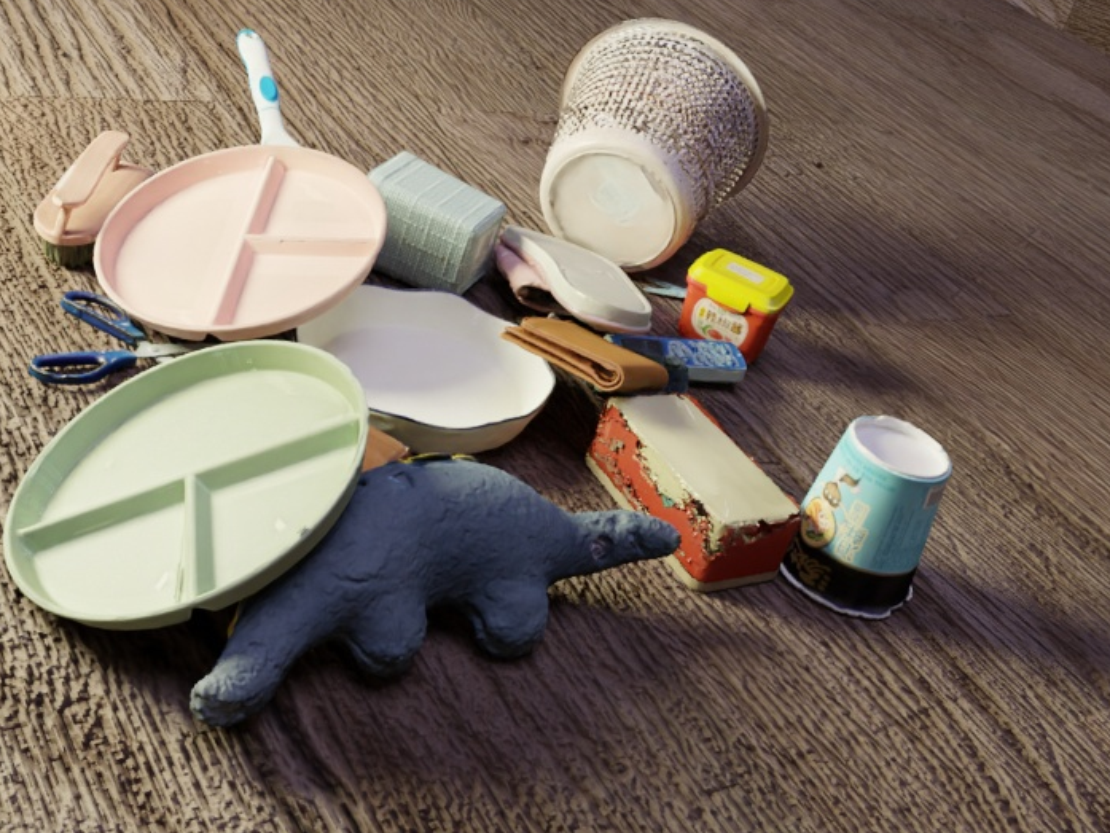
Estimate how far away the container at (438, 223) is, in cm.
131.5
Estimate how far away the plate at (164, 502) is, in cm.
88.4
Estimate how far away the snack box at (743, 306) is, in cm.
135.1
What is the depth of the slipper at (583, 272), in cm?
130.6
